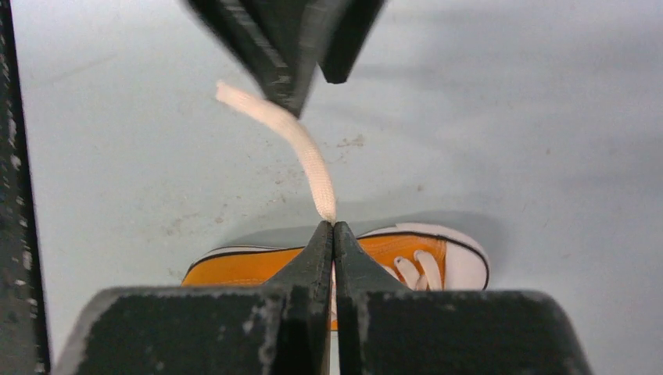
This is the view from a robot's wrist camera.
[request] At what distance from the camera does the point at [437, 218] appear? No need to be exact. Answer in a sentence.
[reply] It's 311 mm away.
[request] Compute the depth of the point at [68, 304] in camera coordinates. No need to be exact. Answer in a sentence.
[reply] It's about 271 mm away.
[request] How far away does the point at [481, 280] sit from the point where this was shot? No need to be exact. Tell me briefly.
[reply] 273 mm or so.
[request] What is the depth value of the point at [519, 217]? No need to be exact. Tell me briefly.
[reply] Roughly 322 mm.
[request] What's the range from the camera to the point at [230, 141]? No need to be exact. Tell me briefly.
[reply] Around 286 mm.
